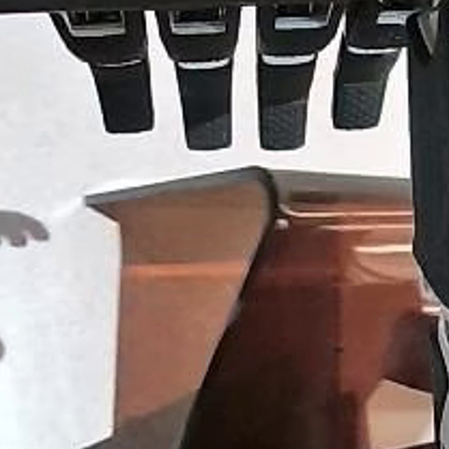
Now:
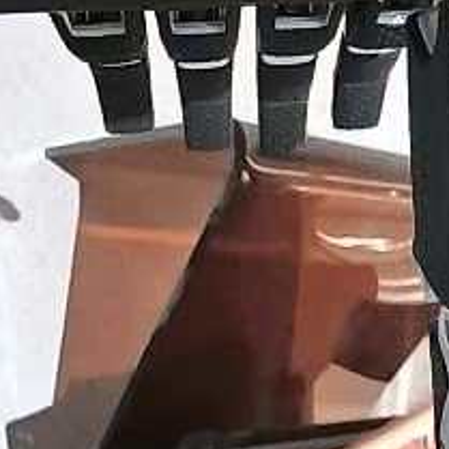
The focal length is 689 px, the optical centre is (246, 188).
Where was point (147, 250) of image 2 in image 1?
[191, 285]
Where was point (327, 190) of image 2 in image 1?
[365, 225]
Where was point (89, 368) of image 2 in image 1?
[144, 404]
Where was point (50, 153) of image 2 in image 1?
[90, 201]
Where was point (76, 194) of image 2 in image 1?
[117, 237]
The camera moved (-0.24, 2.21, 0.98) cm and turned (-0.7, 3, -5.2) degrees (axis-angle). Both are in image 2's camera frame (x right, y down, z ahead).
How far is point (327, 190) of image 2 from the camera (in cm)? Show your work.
Match in image 1: (365, 225)
Lens distortion: small
With the camera's turn undone = (365, 225) rotated by (0.7, -3, 5.2) degrees = (325, 225)
Disparity in y = 225 − 190 = 35 px
Pixels from centre = 225 − 188 = 37 px
Depth = (focal length × move down − pixels from centre × move ahead) ÷ disparity = (689 × 2.21 − 37 × 0.98) ÷ 35 = (1522.69 − 36.26) ÷ 35 = 1486.43 ÷ 35 = 42.5 cm
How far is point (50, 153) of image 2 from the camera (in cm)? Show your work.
Match in image 1: (90, 201)
Lens distortion: small
With the camera's turn undone = (90, 201) rotated by (0.7, -3, 5.2) degrees = (51, 177)
Disparity in y = 177 − 153 = 24 px
Pixels from centre = 177 − 188 = -11 px
Depth = (focal length × move down − pixels from centre × move ahead) ÷ disparity = (689 × 2.21 − (-11) × 0.98) ÷ 24 = (1522.69 − (-10.78)) ÷ 24 = 1533.47 ÷ 24 = 63.9 cm
